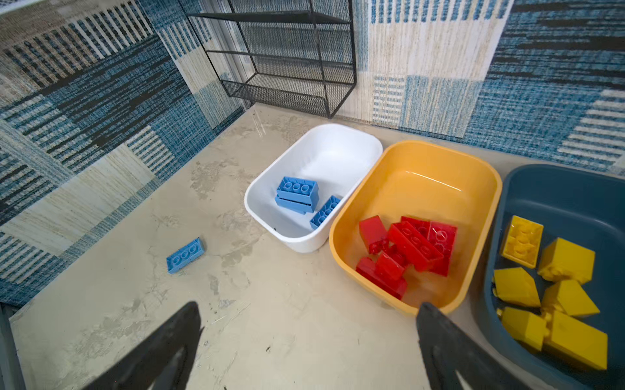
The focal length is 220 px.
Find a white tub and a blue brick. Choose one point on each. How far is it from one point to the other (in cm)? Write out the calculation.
White tub: pixel (335, 153), depth ≈ 48.2 cm
Blue brick: pixel (298, 190), depth ≈ 36.0 cm
Offset in the image plane ≈ 10.7 cm
Depth offset = 48.2 - 36.0 = 12.2 cm
Distance = √(offset in the image plane² + depth offset²) = √(10.7² + 12.2²) = 16.2 cm
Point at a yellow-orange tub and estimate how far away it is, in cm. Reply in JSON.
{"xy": [430, 182], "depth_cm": 38.6}
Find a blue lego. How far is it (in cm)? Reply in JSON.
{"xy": [192, 251], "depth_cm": 40.4}
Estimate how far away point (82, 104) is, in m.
0.451
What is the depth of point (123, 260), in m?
0.434
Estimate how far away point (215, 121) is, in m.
0.703
